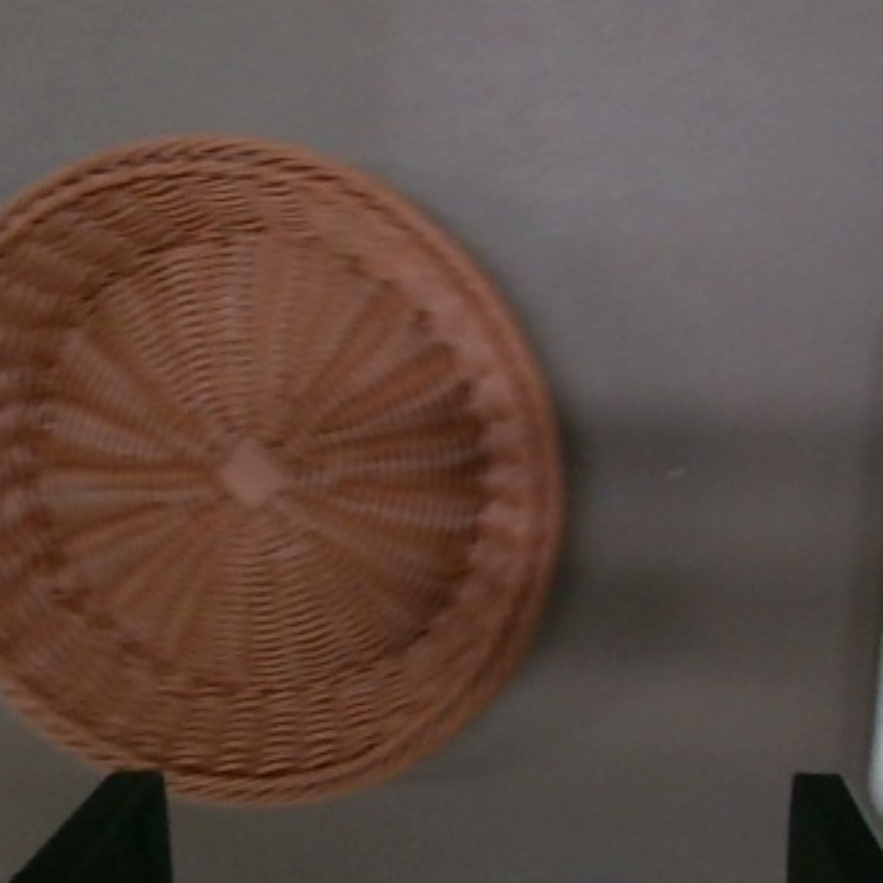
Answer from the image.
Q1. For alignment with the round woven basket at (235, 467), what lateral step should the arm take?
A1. 139 mm left

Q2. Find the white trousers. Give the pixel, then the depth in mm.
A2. not in frame

